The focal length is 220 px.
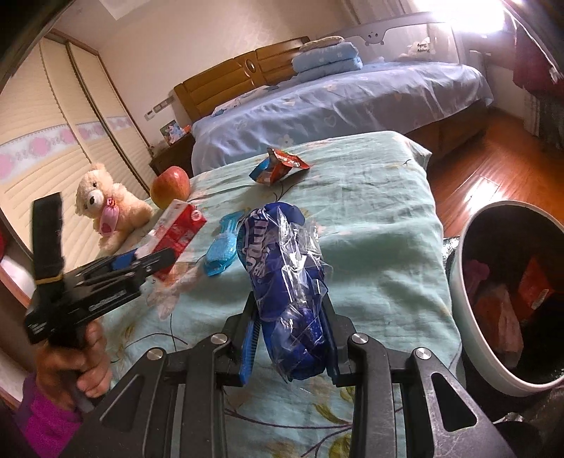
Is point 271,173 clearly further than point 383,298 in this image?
Yes

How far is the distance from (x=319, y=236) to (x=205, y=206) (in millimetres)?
234

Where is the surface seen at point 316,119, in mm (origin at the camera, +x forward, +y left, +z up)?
(518, -83, 331)

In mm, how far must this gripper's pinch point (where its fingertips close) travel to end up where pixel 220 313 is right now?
80

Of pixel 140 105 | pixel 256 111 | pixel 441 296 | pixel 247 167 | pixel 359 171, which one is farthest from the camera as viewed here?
pixel 140 105

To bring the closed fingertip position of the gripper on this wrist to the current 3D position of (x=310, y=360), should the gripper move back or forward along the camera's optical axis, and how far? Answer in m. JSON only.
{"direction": "back", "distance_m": 0.050}

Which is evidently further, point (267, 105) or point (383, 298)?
point (267, 105)

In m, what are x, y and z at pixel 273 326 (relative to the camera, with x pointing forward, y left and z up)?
(0.087, 0.005, -0.036)

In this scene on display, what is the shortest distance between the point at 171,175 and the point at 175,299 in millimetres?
266

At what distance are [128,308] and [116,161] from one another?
1580 mm

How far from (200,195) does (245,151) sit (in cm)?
18.7

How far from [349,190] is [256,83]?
2483 mm

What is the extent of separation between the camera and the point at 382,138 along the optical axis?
28.0cm

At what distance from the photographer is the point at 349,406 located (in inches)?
3.64

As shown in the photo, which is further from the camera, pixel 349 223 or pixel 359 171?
pixel 359 171

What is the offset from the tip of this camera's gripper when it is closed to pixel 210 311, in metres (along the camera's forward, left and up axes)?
(0.053, 0.070, -0.027)

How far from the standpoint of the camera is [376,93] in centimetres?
52.9

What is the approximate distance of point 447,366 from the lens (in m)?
0.08

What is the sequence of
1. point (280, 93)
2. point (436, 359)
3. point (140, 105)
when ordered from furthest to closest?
point (140, 105), point (280, 93), point (436, 359)

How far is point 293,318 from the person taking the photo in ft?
0.28

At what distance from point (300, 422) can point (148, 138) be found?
8.762 feet

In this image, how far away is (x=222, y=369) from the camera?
0.214ft

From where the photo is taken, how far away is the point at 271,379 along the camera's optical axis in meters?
0.12

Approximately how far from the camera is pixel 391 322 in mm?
117

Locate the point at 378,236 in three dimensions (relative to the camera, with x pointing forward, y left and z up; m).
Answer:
(0.160, -0.073, 0.004)

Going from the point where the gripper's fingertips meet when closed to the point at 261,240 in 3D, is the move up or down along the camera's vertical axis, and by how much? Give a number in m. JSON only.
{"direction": "up", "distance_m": 0.037}

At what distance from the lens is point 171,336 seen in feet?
0.58
